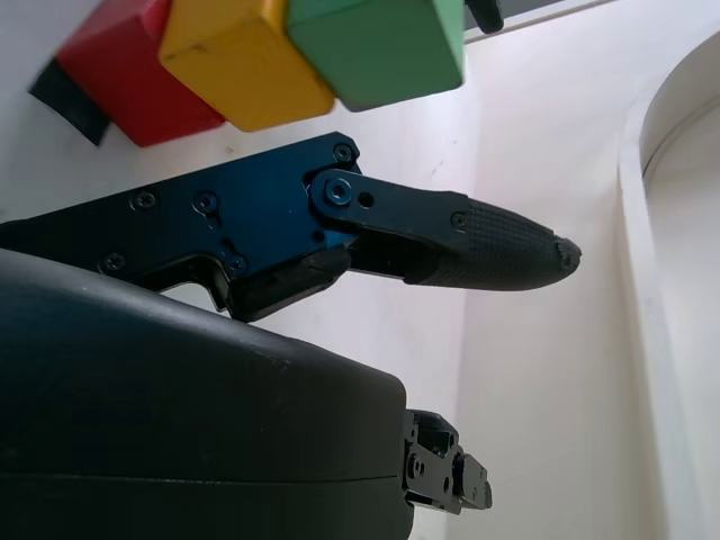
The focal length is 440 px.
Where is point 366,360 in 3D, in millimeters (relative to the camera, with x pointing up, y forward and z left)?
(-79, 390, 3)

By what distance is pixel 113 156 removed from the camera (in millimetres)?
186

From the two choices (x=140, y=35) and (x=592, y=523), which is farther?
(x=592, y=523)

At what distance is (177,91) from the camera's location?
17.1cm

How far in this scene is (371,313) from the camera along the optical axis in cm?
40.5

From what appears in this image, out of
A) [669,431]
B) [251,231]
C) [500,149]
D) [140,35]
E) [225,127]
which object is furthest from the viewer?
[500,149]

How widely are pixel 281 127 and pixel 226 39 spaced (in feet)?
0.507

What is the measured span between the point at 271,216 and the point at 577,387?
2.030 ft

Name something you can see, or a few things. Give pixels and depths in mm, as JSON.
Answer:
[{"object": "red block", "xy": [129, 74], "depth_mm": 166}]

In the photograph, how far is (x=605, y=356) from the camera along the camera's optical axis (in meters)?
0.610

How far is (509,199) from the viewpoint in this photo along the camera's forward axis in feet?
2.589

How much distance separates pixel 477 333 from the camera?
0.675 m

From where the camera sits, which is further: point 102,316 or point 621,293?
point 621,293

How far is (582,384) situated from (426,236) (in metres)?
0.598

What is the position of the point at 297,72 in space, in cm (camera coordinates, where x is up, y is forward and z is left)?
(7.0, 15.6, 2.6)

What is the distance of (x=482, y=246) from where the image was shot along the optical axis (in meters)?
0.104

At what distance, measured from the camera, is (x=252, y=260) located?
0.289 feet

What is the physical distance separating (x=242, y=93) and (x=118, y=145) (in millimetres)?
64
